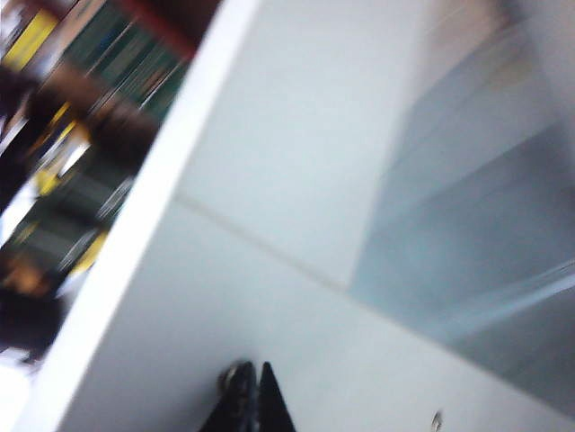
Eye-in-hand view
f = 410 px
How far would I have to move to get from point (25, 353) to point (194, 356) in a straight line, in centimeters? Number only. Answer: 36.2
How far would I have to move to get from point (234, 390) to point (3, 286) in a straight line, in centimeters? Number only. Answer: 37.4
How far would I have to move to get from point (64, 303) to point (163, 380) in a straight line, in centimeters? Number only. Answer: 38.1
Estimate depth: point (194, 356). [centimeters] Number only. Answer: 9.6
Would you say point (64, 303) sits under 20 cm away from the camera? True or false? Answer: false
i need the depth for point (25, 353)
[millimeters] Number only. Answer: 370
